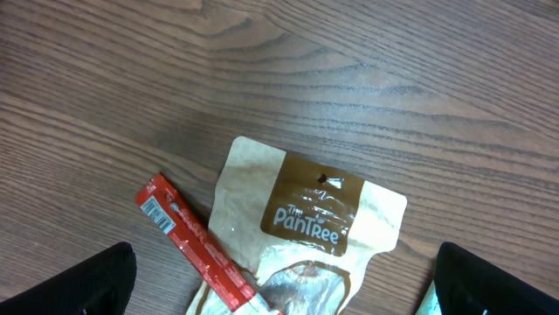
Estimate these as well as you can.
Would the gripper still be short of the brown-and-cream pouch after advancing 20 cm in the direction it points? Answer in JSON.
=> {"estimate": false}
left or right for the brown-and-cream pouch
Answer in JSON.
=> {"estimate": "right"}
